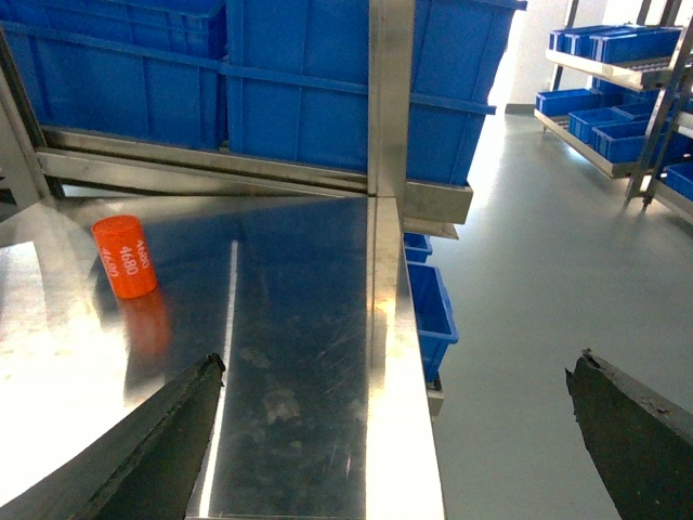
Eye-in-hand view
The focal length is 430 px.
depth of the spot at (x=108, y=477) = 2.6 inches
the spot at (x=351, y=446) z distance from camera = 12.9 inches
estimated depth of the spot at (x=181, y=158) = 30.8 inches
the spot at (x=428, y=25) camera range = 27.1 inches
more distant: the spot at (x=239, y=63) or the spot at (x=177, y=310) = the spot at (x=239, y=63)
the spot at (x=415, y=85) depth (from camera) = 29.1 inches
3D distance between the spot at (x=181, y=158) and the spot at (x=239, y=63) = 7.8 inches
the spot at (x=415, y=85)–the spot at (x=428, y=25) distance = 3.6 inches
